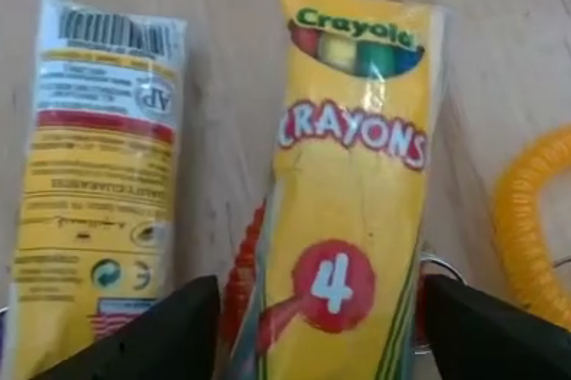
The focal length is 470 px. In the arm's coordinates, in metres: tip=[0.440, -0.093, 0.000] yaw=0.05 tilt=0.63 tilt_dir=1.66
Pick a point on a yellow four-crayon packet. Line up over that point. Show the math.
Yellow four-crayon packet: at (341, 218)
Spot straight below the gripper: (322, 290)
Gap right in the picture ~ 0.001 m
Gap up in the picture ~ 0.008 m
Picture right, in the arm's axes = (cos(yaw), sin(yaw)) = (cos(0.05), sin(0.05)) = (0.999, 0.050)
Picture up, in the arm's axes = (-sin(yaw), cos(yaw)) = (-0.050, 0.999)
Move = gap right * picture right + gap up * picture up = 0.001 * (0.999, 0.050) + 0.008 * (-0.050, 0.999) = (0.001, 0.008) m
Target = tip + move = (0.440, -0.093) + (0.001, 0.008) = (0.441, -0.085) m
Distance to move = sqrt(0.001**2 + 0.008**2) = 0.008 m
Lined up to begin with (within 0.02 m)? 0.008 < 0.02, so yes
